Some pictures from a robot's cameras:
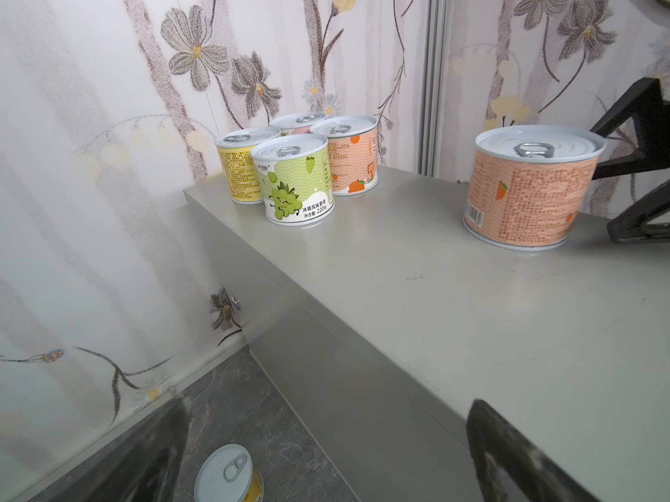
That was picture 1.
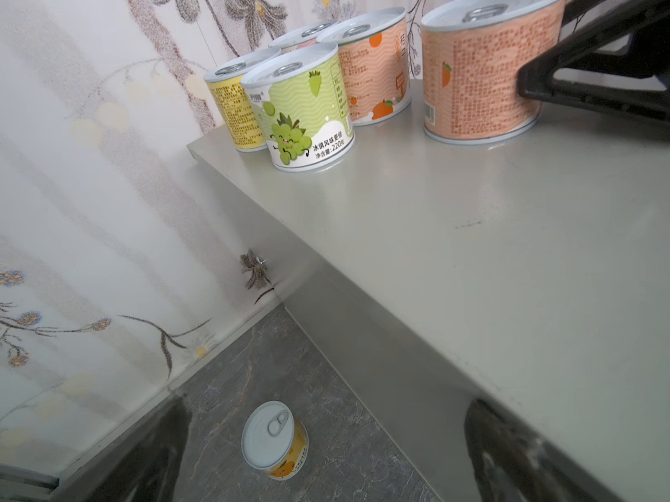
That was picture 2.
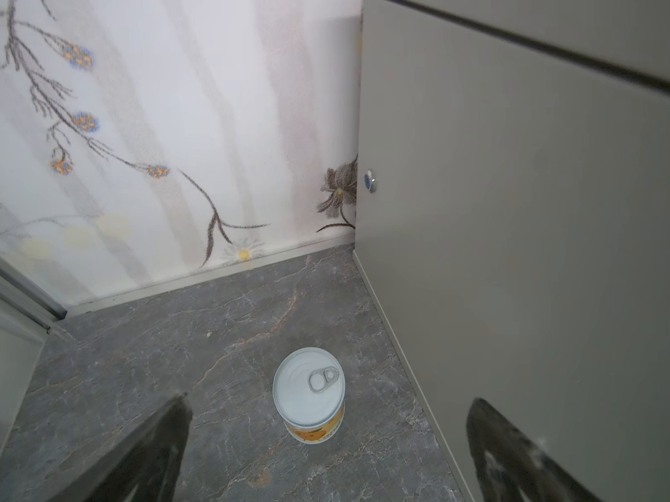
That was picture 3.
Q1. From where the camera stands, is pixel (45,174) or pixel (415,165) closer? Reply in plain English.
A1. In the depth comparison of pixel (45,174) and pixel (415,165), the closer one is pixel (415,165).

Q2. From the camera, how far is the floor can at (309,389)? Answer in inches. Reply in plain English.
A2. Relative to the camera, the floor can at (309,389) sits at a depth of 11.4 inches.

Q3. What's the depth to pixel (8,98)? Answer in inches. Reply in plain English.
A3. Pixel (8,98) is at a depth of 10.7 inches.

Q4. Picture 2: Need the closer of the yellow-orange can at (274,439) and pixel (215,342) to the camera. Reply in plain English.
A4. Out of the yellow-orange can at (274,439) and pixel (215,342), closest to the camera is the yellow-orange can at (274,439).

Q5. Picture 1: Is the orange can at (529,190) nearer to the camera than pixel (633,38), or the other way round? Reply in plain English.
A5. For pixel (633,38) versus the orange can at (529,190), closer to the camera is the orange can at (529,190).

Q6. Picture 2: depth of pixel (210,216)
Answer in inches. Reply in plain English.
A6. The distance between the lens and pixel (210,216) is 19.3 inches.

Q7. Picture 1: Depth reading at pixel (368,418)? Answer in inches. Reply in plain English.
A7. In camera coordinates, pixel (368,418) has a depth of 8.4 inches.

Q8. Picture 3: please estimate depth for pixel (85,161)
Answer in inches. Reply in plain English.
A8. Along the camera's viewing axis, pixel (85,161) is 13.1 inches out.

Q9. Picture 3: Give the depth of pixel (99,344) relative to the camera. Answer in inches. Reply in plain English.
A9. Pixel (99,344) lies at roughly 15.3 inches from the camera.

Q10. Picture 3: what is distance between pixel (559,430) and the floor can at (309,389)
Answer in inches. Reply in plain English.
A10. The real-world distance between pixel (559,430) and the floor can at (309,389) is approximately 8.0 inches.

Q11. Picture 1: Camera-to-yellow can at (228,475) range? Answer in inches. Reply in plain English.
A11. The estimated depth of the yellow can at (228,475) from the camera is 14.5 inches.

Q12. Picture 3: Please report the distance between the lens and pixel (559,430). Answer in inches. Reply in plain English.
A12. Pixel (559,430) appears at a camera distance of 6.1 inches.

